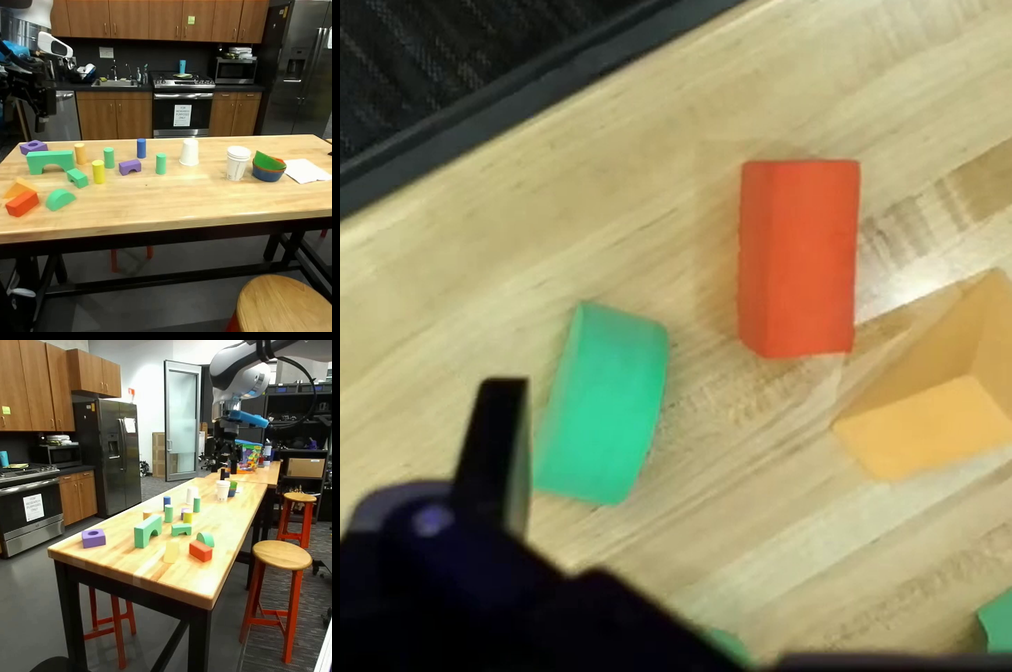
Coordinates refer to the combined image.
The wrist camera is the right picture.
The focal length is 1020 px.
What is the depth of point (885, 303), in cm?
43.8
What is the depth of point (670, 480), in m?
0.43
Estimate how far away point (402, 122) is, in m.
1.32
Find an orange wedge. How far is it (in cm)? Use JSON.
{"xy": [940, 400], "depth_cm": 40.6}
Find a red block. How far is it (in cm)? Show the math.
Pixel: (800, 259)
Edges: (796, 356), (800, 158)
Size in the image = sqrt((800 - 796)^2 + (356 - 158)^2) = 198 px
True size ≈ 7.5 cm
Depth = focal length * true size / size in the image = 1020 * 7.5 / 198 = 38.6 cm
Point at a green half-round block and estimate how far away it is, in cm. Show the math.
Pixel: (606, 405)
Edges: (573, 499), (633, 313)
Size in the image = sqrt((633 - 573)^2 + (499 - 313)^2) = 195 px
True size ≈ 7.6 cm
Depth = focal length * true size / size in the image = 1020 * 7.6 / 195 = 39.8 cm
